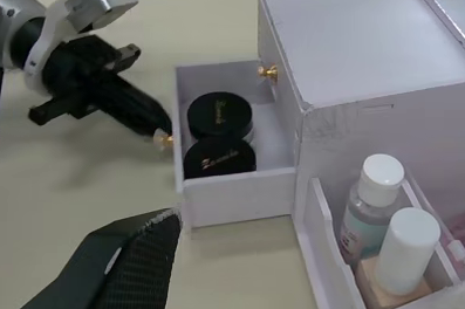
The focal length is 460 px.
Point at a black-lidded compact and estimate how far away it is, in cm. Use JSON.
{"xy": [217, 114], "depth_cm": 36.8}
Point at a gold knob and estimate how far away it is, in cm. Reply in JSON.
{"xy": [268, 73], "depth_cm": 33.5}
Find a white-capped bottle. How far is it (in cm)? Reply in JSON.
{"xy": [373, 196], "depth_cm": 25.1}
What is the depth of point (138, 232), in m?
0.079
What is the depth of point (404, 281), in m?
0.233
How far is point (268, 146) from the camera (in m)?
0.391
